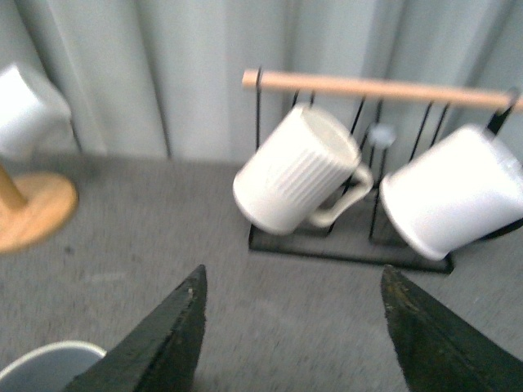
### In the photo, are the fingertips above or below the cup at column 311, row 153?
Below

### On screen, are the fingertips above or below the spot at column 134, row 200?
Below

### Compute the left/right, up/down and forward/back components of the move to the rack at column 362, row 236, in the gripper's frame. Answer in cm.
Right by 10.8 cm, down by 15.7 cm, forward by 23.2 cm

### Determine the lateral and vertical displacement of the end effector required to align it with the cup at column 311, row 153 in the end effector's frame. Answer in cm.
Right by 3.0 cm, down by 2.5 cm

